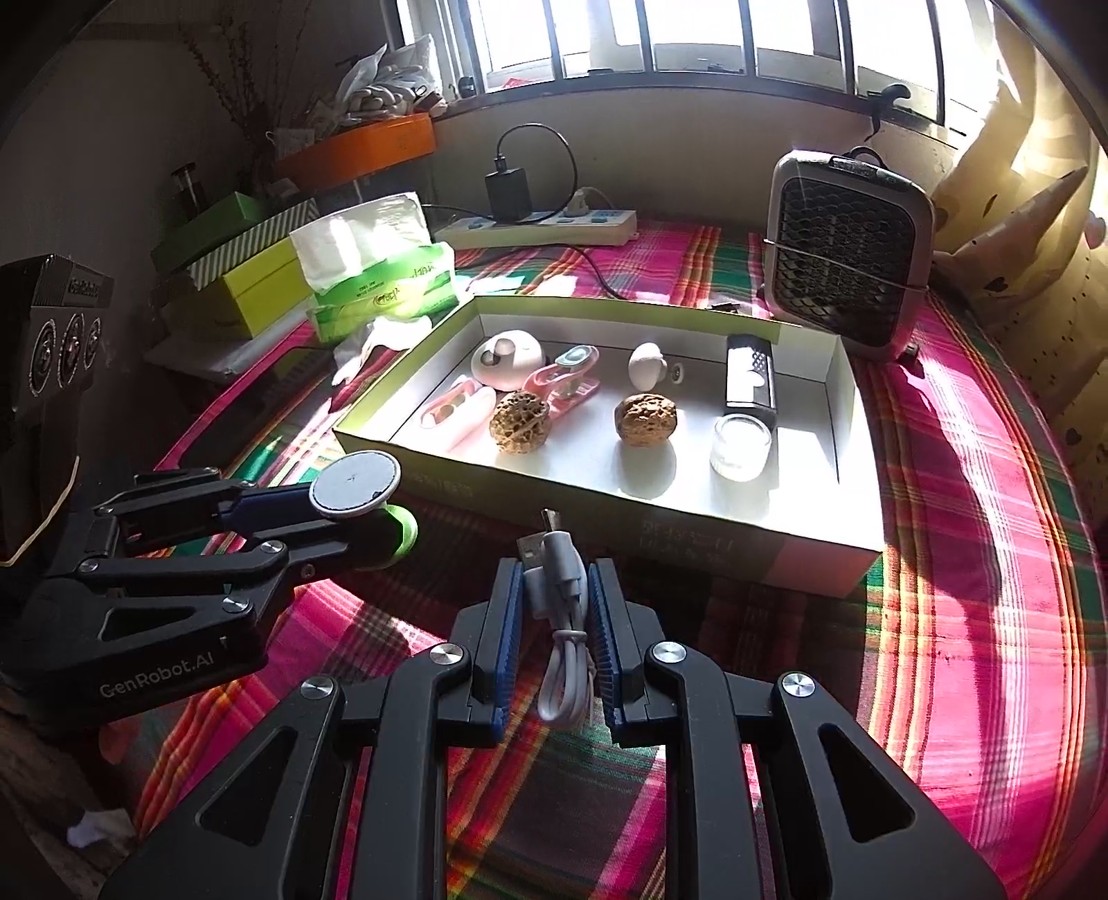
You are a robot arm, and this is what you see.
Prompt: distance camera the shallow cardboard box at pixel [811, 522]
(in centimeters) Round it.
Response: Around 16 centimetres.

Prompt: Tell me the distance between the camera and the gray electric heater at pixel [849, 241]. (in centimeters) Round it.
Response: Around 19 centimetres.

